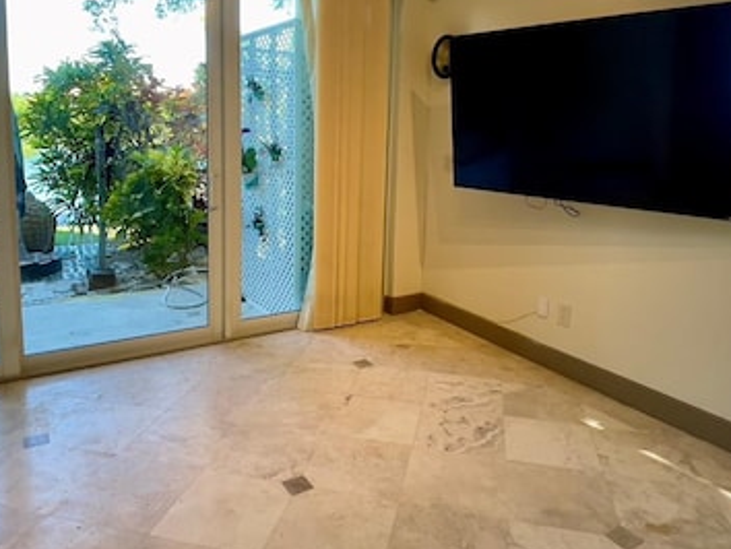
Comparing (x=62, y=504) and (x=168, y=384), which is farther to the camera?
(x=168, y=384)

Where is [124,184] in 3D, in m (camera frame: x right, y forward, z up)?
(-1.38, 3.19, 0.54)

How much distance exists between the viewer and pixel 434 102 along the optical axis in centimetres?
382

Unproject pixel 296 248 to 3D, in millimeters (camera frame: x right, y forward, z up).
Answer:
(-474, 3877, 205)

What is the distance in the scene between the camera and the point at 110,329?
3.44m

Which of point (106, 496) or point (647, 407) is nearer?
point (106, 496)

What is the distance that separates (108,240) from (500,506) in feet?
8.10

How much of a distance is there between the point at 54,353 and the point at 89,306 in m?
0.31

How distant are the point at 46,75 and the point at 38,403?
1.67 metres

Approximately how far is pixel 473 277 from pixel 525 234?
56cm

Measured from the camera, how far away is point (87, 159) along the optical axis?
10.0 feet

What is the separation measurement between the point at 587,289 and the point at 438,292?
127cm

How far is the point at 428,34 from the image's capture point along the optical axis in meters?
3.79

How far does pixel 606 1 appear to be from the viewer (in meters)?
2.70

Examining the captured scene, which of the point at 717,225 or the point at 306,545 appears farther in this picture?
the point at 717,225

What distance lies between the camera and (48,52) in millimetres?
2814

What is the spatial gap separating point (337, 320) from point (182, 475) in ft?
5.71

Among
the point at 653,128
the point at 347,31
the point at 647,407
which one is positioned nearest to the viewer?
the point at 653,128

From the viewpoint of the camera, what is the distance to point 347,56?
349cm

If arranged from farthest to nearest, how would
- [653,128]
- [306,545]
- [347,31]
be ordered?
1. [347,31]
2. [653,128]
3. [306,545]

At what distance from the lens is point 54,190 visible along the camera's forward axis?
9.93 feet

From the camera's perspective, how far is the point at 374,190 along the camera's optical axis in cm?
389

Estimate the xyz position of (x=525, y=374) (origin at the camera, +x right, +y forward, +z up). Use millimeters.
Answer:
(914, 3341, -541)
